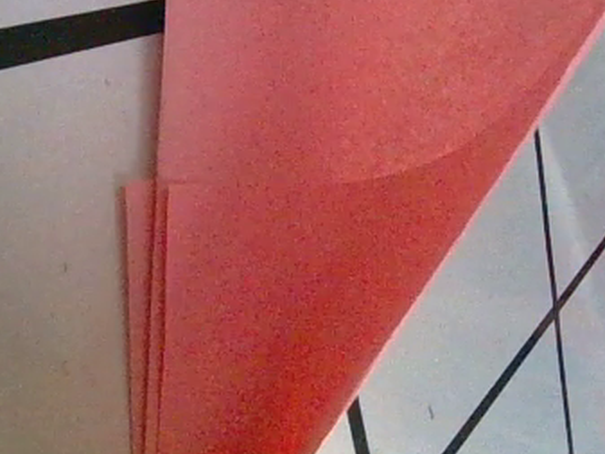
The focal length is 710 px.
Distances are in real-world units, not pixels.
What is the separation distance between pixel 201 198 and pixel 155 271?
0.46 inches

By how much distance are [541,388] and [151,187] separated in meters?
0.149

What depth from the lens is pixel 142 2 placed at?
0.087 meters

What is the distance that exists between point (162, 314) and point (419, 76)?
2.41 inches

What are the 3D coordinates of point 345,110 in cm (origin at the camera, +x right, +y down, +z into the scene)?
(0.7, -1.8, 11.0)

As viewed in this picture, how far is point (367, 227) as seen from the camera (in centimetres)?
11.2

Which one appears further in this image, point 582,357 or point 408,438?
point 582,357

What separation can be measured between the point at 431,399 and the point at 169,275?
79 mm

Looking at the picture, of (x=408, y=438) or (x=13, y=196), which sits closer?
(x=13, y=196)

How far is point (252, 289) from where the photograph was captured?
98 mm

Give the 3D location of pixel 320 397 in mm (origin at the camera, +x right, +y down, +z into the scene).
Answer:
(3, 25, 105)

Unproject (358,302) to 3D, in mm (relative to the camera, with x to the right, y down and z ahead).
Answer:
(9, 12, 111)

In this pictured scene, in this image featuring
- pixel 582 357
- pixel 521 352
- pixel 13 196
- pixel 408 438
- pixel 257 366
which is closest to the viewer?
pixel 13 196

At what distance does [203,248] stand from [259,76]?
2.6cm

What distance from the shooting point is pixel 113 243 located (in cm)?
8.4

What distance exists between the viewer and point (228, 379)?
0.095 m

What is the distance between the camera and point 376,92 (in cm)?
11.5

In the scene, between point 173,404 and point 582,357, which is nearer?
point 173,404

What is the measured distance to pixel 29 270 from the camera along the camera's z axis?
7.6 centimetres

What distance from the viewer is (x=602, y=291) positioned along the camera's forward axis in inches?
9.65

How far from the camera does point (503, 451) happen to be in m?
0.180

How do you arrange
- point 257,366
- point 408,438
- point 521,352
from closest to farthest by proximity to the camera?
point 257,366 → point 408,438 → point 521,352

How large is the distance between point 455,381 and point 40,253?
107 mm
